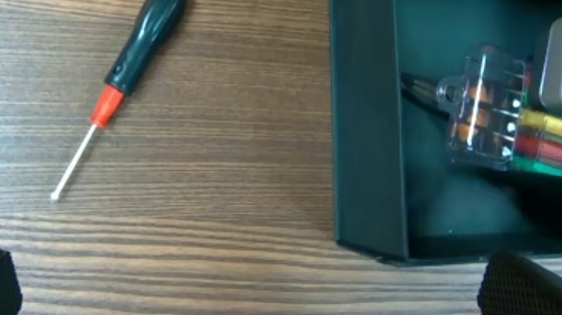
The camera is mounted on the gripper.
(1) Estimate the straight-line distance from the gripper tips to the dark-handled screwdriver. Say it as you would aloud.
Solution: twenty-two centimetres
